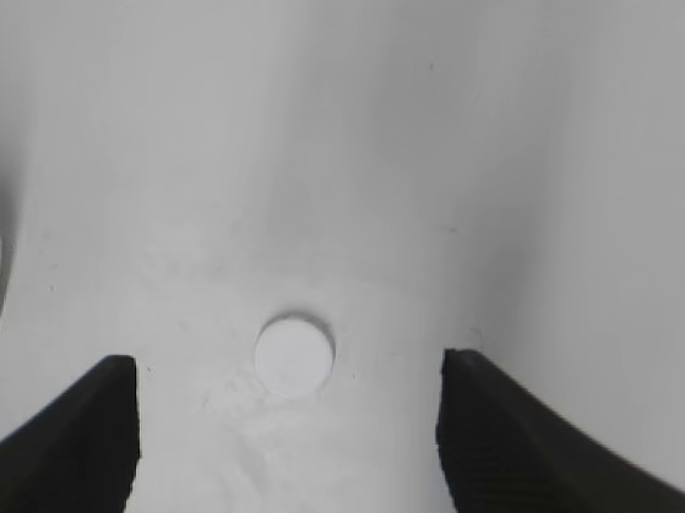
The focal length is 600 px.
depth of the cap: 29.6cm
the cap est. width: 4.0cm
